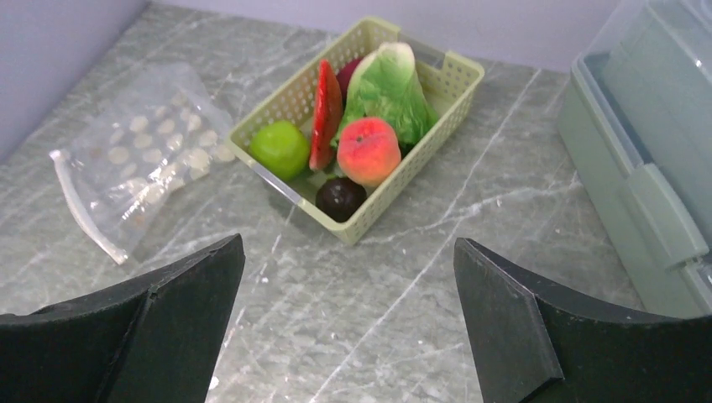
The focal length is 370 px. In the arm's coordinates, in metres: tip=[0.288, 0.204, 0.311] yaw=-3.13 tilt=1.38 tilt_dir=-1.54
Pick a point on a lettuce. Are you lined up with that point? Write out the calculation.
Lettuce: pixel (384, 94)
Spot straight below the gripper: (392, 345)
Error right in the image ≈ 0.008 m, ignoring height (the point only appears left of the landing spot because of the viewpoint)
Error up in the image ≈ 0.277 m
Image right, in the arm's axes = (cos(yaw), sin(yaw)) = (cos(-3.13), sin(-3.13)) = (-1.000, -0.012)
Image up, in the arm's axes = (-sin(yaw), cos(yaw)) = (0.012, -1.000)
Move = error right × image right + error up × image up = 0.008 × (-1.000, -0.012) + 0.277 × (0.012, -1.000) = (-0.005, -0.277) m
Goal = tip + move = (0.288, 0.204) + (-0.005, -0.277) = (0.283, -0.073) m
Length of the move = √((-0.005)² + (-0.277)²) = 0.277 m
Lined up (within 0.02 m)? 0.277 ≥ 0.02, so no
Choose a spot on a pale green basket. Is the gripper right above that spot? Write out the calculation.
Pale green basket: pixel (451, 75)
Spot straight below the gripper: (392, 345)
Error right in the image ≈ 0.101 m
Error up in the image ≈ 0.345 m
Image right, in the arm's axes = (cos(yaw), sin(yaw)) = (cos(-3.13), sin(-3.13)) = (-1.000, -0.012)
Image up, in the arm's axes = (-sin(yaw), cos(yaw)) = (0.012, -1.000)
Move = error right × image right + error up × image up = 0.101 × (-1.000, -0.012) + 0.345 × (0.012, -1.000) = (-0.097, -0.346) m
Goal = tip + move = (0.288, 0.204) + (-0.097, -0.346) = (0.191, -0.142) m
Length of the move = √((-0.097)² + (-0.346)²) = 0.359 m
Lined up (within 0.02 m)? 0.359 ≥ 0.02, so no
